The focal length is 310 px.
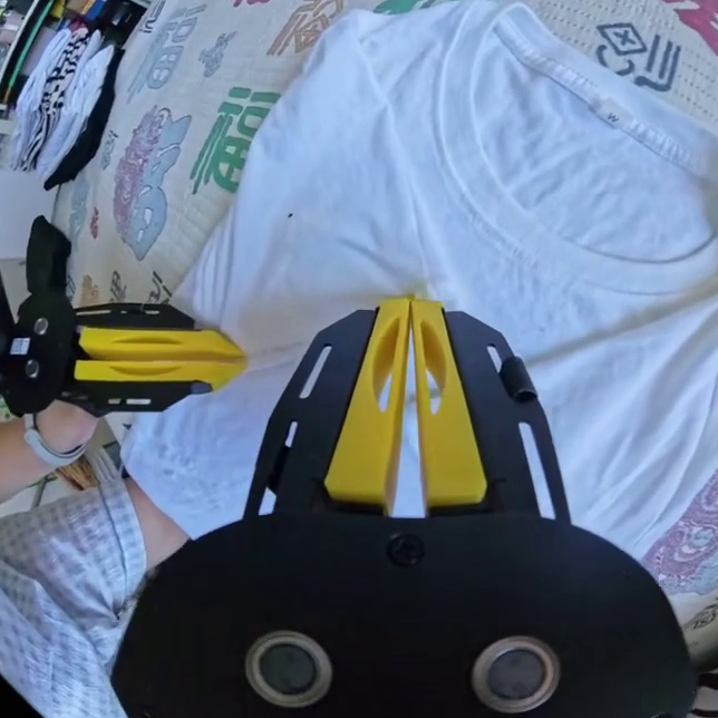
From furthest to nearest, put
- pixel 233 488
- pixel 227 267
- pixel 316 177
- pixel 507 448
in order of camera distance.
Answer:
1. pixel 233 488
2. pixel 227 267
3. pixel 316 177
4. pixel 507 448

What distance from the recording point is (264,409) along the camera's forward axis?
0.769 ft

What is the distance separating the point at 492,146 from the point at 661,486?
221 millimetres

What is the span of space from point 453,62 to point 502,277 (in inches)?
5.01

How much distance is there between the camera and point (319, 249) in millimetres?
181

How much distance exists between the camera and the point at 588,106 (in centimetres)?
9.3

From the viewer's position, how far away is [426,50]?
0.394 feet

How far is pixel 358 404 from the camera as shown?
81 millimetres

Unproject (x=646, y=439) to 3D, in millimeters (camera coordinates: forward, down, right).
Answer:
(123, 52, 153)

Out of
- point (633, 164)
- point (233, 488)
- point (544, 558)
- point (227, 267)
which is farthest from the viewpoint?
point (233, 488)

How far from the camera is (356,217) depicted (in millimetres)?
165

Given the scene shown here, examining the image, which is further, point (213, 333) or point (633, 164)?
point (213, 333)

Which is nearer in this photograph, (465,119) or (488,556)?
(488,556)

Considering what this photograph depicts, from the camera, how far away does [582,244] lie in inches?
4.60

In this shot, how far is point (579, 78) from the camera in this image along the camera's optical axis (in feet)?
0.291

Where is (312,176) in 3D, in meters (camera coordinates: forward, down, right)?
(0.171, -0.110, -0.032)

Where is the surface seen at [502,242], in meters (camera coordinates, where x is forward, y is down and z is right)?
(0.134, -0.056, 0.070)

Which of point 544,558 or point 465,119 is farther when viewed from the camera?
point 465,119

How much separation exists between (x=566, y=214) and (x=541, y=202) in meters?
0.014

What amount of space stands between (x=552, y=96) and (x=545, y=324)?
0.399 ft

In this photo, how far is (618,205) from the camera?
0.338 feet

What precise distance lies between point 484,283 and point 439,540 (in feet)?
0.414

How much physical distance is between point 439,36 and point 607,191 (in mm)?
134
